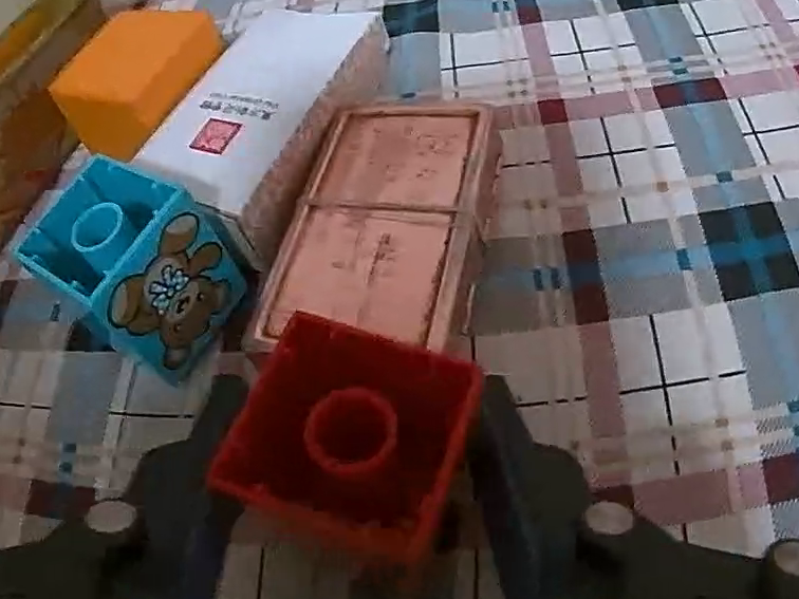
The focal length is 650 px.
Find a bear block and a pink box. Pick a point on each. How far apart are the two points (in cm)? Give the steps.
Bear block: at (136, 275), depth ~ 12.2 cm
Pink box: at (390, 217), depth ~ 14.2 cm
Offset in the image plane ~ 5.2 cm
Depth offset = 14.2 - 12.2 = 2.0 cm
Straight-line distance = sqrt(offset in the image plane**2 + depth offset**2) = sqrt(5.2**2 + 2.0**2) = 5.6 cm
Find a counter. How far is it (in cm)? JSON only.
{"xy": [718, 153], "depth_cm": 14.8}
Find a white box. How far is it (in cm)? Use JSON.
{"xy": [279, 111], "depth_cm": 15.9}
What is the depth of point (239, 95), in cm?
16.7
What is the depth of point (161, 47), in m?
0.17
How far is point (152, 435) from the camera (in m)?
0.14
